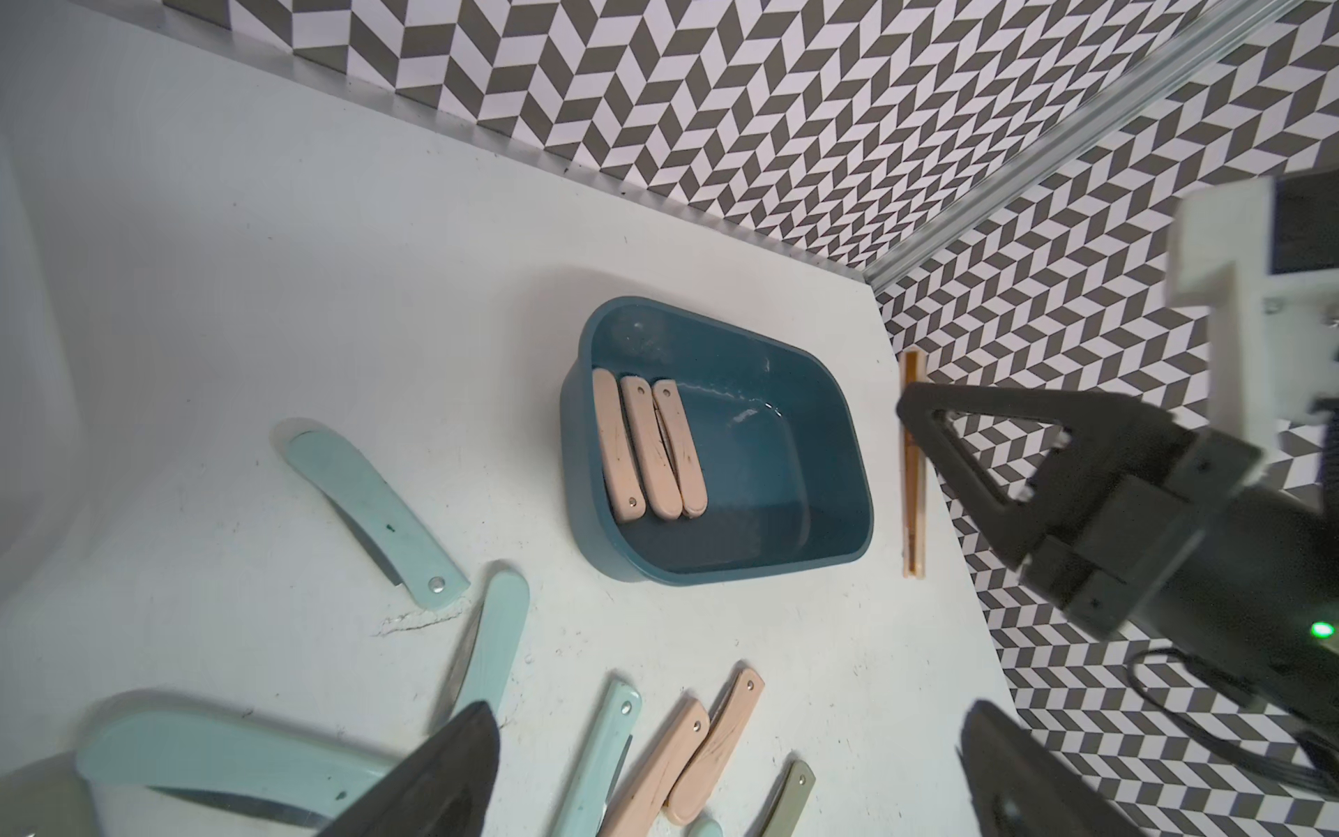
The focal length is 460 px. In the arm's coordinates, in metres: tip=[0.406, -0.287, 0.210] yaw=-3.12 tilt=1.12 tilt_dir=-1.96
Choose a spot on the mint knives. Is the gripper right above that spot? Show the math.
Mint knives: at (376, 508)
Spot straight below the gripper: (459, 718)
Error right in the image ≈ -0.060 m
Error up in the image ≈ 0.080 m
Image right, in the arm's axes = (cos(yaw), sin(yaw)) = (cos(-3.12), sin(-3.12)) = (-1.000, -0.022)
Image up, in the arm's axes = (-sin(yaw), cos(yaw)) = (0.022, -1.000)
Move = error right · image right + error up · image up = -0.060 · (-1.000, -0.022) + 0.080 · (0.022, -1.000) = (0.062, -0.079) m
Target = tip + move = (0.406, -0.287) + (0.062, -0.079) = (0.468, -0.366) m
Length of the move = √(0.062² + (-0.079)²) = 0.100 m
Lined up (within 0.02 m)? 0.100 ≥ 0.02, so no
